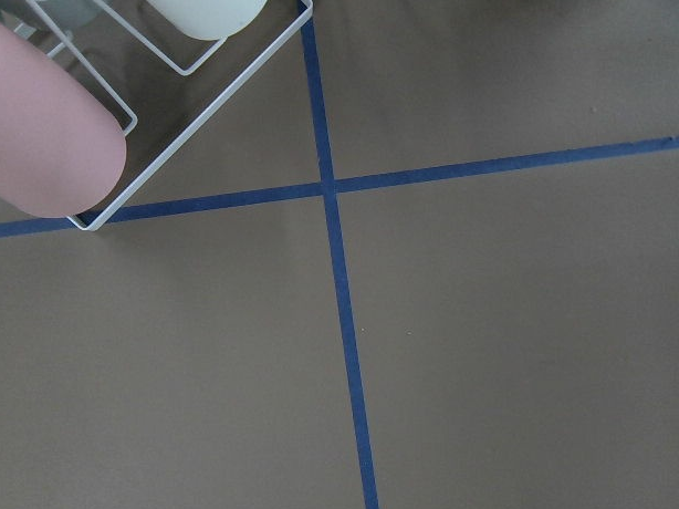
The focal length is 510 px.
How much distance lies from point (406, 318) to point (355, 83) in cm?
17.6

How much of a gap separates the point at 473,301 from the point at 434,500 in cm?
15.1

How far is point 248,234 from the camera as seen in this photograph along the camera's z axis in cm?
37.3

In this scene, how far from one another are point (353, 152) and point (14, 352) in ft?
0.920

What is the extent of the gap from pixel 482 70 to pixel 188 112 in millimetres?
218

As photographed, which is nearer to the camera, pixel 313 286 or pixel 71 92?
pixel 71 92

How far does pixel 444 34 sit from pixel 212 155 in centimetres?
19.2

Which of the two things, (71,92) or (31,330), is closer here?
(71,92)

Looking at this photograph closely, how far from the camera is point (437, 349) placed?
1.247 ft

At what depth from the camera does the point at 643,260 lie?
1.274 feet

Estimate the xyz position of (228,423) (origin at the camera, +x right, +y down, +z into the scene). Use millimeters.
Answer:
(-80, 122, 372)

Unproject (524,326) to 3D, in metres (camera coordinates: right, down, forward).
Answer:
(0.139, 0.054, 0.383)

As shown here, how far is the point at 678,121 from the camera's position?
15.37 inches

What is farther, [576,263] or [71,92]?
[576,263]

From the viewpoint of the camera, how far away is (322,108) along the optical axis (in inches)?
14.83

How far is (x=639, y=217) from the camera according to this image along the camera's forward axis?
1.275ft

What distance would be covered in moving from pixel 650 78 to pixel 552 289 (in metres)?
0.178

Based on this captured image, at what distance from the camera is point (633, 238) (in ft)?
1.273

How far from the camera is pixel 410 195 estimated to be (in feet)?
1.246

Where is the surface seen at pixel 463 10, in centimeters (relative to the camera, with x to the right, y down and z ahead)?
(9.2, -18.1, 38.3)

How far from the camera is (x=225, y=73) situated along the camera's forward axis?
1.224ft
